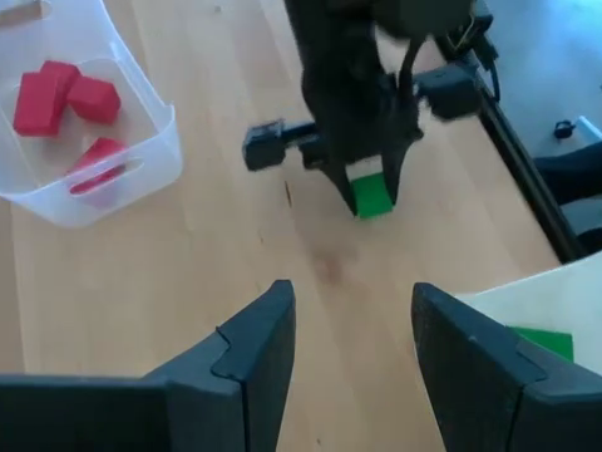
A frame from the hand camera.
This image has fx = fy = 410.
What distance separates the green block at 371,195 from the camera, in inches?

Looks like 14 in.

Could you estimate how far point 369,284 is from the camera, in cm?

That's 36 cm.

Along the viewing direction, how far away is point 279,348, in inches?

I'd say 3 in.

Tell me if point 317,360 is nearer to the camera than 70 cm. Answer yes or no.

Yes

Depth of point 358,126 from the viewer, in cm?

Estimated at 27 cm.

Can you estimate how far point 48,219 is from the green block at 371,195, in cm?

It's about 27 cm.

